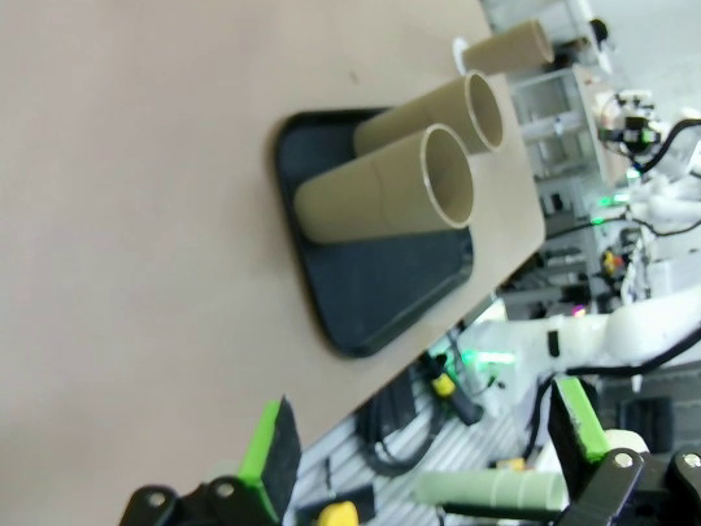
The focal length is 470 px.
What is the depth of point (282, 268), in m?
0.426
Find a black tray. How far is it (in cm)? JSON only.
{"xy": [371, 286], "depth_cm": 52.0}
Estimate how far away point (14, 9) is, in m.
0.245
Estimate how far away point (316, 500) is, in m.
0.571
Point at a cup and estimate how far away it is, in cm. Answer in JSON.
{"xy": [412, 187], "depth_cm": 35.3}
